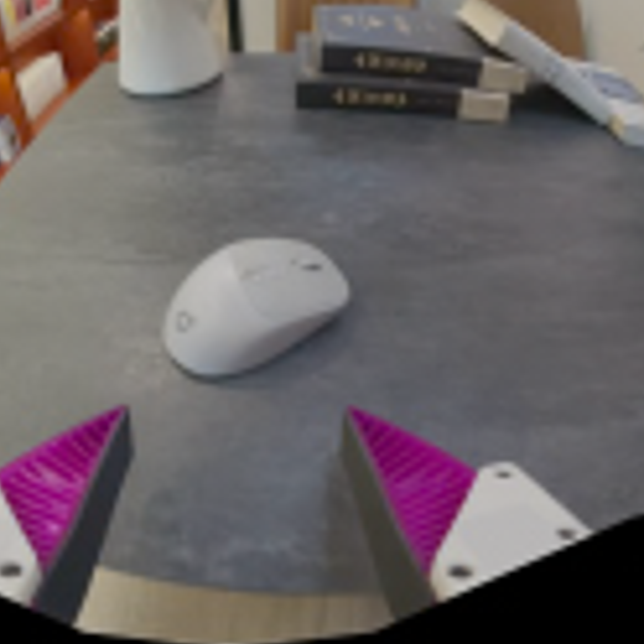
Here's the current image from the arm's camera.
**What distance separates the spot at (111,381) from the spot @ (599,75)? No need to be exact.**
About 73 cm

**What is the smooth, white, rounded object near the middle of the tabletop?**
A computer mouse

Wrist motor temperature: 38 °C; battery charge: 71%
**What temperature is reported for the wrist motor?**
The wrist motor temperature is 38 °C.

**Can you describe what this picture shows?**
A gripper with two magenta and dark fingers is open in front of a white computer mouse on a grey table, with dark books and a white object towards the back.

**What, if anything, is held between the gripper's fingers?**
Nothing

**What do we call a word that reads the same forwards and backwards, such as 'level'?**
A palindrome

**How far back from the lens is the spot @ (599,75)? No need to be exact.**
About 52 cm

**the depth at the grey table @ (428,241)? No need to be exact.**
About 31 cm

